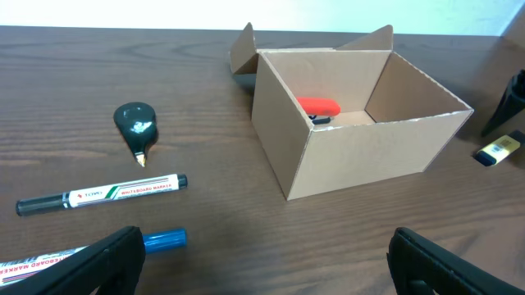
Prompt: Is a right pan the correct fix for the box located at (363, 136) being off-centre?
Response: yes

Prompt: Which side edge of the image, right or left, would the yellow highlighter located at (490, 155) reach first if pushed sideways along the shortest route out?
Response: right

